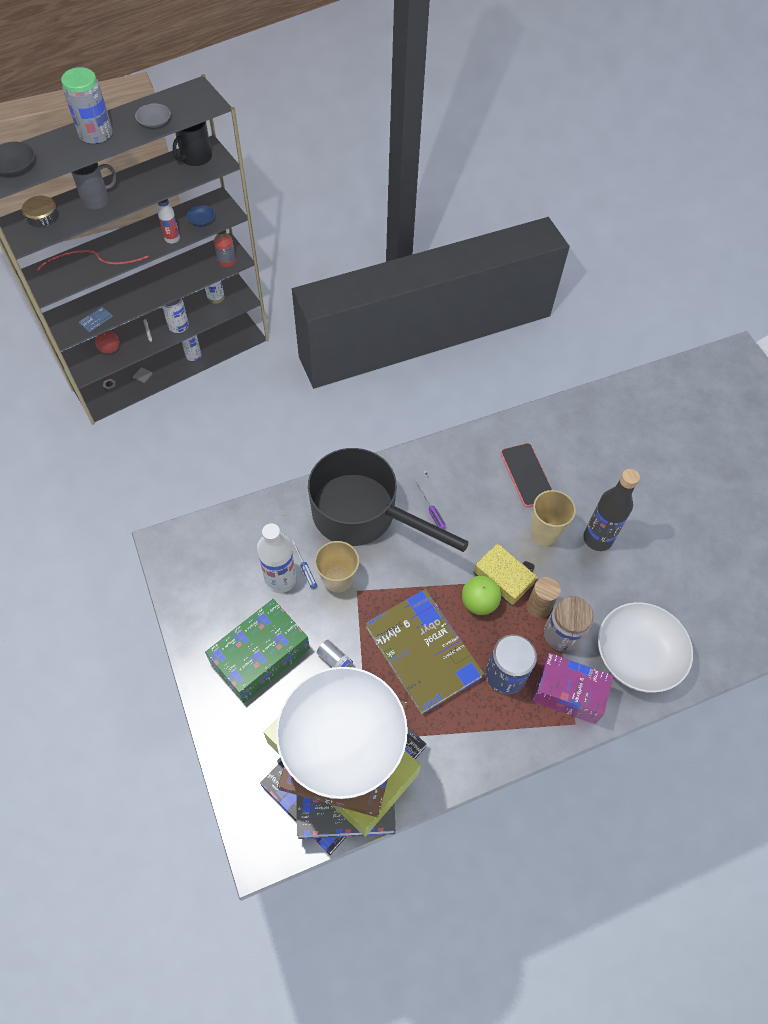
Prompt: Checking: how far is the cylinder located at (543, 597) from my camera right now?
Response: 1.49 m

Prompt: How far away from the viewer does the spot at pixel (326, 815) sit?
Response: 1.33 m

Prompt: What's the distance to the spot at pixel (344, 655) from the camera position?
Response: 1.49 m

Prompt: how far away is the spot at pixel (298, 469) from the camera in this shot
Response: 2.64 m

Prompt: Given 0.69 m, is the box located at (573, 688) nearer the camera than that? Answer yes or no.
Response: no

